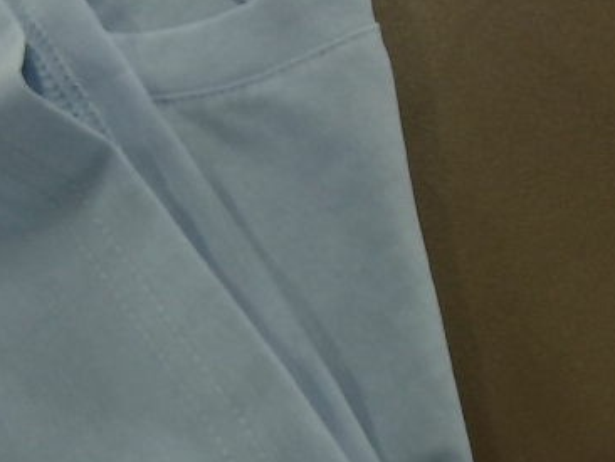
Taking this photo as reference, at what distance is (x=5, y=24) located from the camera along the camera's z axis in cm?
18.3

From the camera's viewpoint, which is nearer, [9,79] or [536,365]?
[536,365]

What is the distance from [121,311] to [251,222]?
0.111ft

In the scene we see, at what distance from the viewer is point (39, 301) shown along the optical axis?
171 millimetres

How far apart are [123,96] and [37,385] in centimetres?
6.6

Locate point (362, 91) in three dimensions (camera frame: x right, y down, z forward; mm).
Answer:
(12, -31, 171)

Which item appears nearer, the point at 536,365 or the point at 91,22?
the point at 536,365

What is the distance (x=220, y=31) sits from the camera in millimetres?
177

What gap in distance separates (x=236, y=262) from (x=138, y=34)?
0.195ft

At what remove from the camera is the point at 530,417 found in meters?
0.16

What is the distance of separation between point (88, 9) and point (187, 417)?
0.319 feet

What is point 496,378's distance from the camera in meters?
0.16

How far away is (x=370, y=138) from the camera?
6.65 inches

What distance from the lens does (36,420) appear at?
6.57 inches

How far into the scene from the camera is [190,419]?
0.16 meters

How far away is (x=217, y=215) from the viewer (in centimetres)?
17.0

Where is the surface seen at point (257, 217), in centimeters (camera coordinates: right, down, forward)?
(-1.1, -0.3, 16.9)

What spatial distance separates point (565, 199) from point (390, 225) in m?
0.04

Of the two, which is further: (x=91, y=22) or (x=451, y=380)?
(x=91, y=22)

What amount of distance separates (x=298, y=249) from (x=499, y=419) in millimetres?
53

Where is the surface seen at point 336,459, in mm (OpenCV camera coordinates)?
(6, 46, 159)
